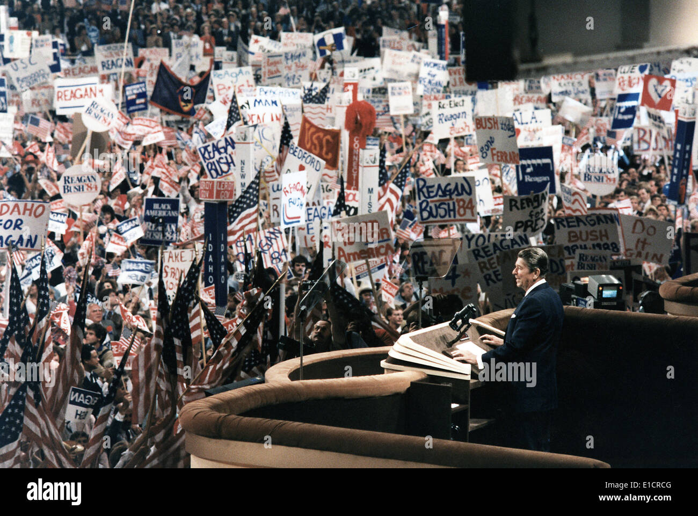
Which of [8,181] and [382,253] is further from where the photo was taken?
[8,181]

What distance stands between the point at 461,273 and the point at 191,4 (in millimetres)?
13664

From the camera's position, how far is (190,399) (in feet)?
21.2

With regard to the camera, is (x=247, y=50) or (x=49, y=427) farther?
(x=247, y=50)

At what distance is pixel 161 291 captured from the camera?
688 centimetres

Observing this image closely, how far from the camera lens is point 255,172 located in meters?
10.5

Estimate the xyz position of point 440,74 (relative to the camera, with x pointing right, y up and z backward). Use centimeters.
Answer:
(151, 303, -1402)

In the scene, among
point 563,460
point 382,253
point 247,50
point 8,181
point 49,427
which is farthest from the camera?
point 247,50

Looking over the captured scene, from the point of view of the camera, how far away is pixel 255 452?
307 cm

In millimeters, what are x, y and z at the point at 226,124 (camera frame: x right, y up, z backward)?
(-1620, 1758, -11180)

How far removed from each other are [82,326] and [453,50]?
14.4m

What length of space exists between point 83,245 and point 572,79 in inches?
385

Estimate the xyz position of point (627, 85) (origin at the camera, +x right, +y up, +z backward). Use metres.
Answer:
(4.60, 2.86, -13.99)

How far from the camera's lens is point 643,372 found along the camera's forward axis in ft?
18.4

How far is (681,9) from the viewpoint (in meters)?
2.85

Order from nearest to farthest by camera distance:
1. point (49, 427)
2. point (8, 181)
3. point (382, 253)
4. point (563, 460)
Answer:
point (563, 460) → point (49, 427) → point (382, 253) → point (8, 181)

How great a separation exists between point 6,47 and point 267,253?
8.75 m

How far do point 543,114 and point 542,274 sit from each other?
8.67 metres

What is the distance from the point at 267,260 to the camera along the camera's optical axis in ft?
31.6

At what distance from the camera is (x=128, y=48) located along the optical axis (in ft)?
50.9

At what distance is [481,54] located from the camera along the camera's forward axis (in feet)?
9.35

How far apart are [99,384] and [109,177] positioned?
19.3ft
